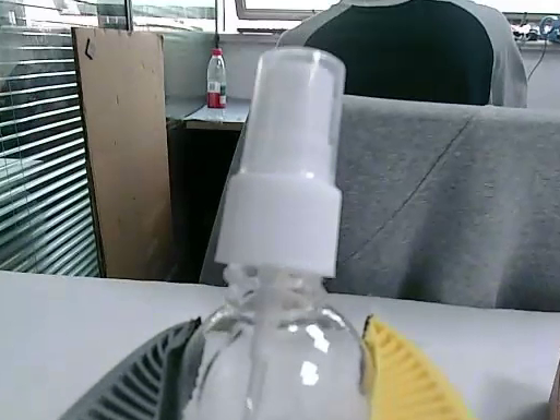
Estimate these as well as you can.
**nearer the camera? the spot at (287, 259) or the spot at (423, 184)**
the spot at (287, 259)

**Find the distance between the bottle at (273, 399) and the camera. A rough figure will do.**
90 mm

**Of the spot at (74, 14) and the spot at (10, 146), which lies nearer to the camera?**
the spot at (10, 146)

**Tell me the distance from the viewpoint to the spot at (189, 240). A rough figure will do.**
1565 mm

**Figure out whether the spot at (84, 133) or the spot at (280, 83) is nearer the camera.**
the spot at (280, 83)

